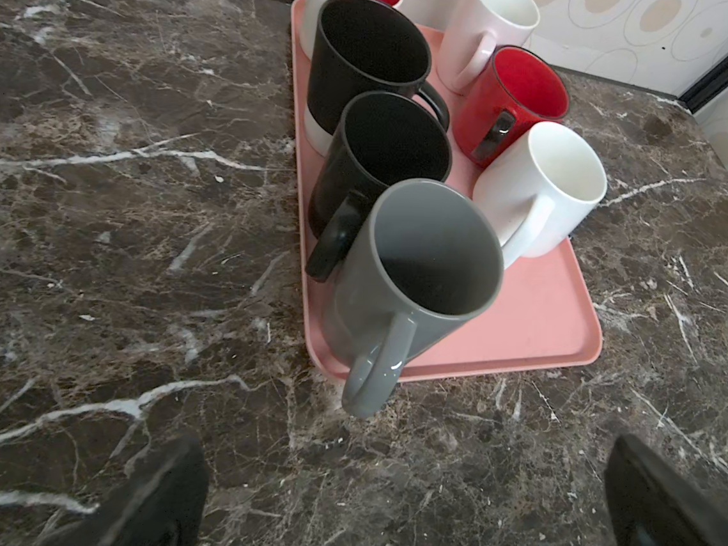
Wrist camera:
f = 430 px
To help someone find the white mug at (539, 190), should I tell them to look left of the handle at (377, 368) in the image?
no
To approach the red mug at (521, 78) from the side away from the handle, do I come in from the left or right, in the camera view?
right
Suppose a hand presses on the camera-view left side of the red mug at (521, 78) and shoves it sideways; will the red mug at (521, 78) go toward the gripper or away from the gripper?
away from the gripper
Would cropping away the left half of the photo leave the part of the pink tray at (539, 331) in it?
yes
